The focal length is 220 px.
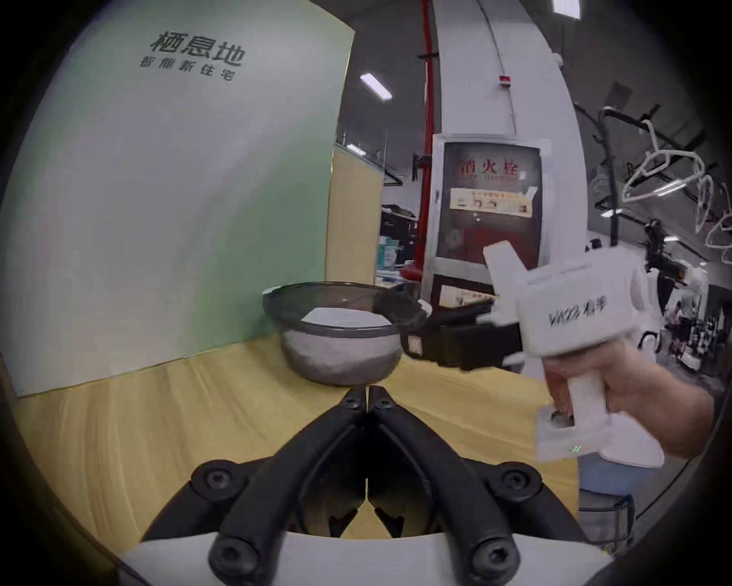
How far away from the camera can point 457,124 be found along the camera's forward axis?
1115mm

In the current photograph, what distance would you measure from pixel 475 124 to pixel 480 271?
3.381 ft

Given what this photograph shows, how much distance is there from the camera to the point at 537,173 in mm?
772

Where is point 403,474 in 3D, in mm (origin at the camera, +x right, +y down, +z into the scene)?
(13, 63, 58)

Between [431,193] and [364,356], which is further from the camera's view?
[431,193]

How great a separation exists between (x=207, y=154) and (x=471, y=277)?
1211 millimetres

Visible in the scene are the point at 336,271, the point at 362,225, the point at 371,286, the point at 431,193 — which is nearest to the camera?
the point at 371,286

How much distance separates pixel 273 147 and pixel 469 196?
97.0 centimetres

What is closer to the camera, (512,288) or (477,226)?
(512,288)

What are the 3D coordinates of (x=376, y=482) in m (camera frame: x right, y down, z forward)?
(0.005, 0.089, 0.077)

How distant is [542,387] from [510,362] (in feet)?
1.456

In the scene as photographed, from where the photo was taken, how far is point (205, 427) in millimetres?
242

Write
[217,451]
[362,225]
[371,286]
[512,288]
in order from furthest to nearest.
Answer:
1. [362,225]
2. [371,286]
3. [217,451]
4. [512,288]

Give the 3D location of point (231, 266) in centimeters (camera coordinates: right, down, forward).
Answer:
(-34.3, -7.2, 48.6)

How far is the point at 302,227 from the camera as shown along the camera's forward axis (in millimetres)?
640

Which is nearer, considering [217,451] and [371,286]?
[217,451]

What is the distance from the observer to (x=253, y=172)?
0.470 meters

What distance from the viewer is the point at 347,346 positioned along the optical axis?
361 mm

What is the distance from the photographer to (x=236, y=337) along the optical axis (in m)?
0.525

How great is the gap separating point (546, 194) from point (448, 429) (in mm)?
1159

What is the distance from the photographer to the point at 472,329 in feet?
0.510

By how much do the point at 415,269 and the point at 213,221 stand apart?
1219 millimetres

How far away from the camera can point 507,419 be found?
311mm
